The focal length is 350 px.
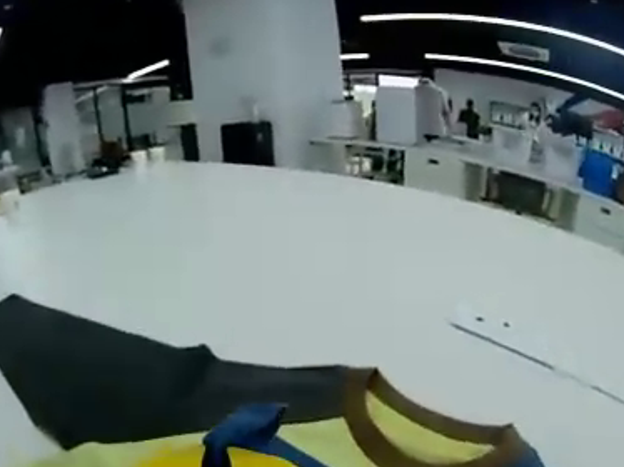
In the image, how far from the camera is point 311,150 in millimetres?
3042

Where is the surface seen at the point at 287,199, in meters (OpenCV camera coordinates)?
(-0.052, -0.076, 0.791)

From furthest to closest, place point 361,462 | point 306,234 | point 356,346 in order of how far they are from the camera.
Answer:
point 306,234, point 356,346, point 361,462

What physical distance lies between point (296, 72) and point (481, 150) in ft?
5.122

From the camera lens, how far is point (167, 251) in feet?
1.636

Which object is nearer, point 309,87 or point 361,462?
point 361,462

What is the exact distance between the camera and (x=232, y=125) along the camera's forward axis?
264.0 cm

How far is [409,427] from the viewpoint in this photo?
0.690ft

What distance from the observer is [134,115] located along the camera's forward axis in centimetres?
550.6

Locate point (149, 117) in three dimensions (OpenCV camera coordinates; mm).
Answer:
(-2770, -2207, 5679)

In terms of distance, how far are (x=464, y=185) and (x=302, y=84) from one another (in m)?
1.551

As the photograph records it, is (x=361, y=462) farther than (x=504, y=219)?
No

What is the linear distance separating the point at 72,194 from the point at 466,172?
7.075 ft

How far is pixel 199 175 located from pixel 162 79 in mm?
5440

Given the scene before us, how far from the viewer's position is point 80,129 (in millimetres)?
5220

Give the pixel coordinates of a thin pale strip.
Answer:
[551, 361]

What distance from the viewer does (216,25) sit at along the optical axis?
2.710 meters

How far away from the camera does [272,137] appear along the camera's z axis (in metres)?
2.787
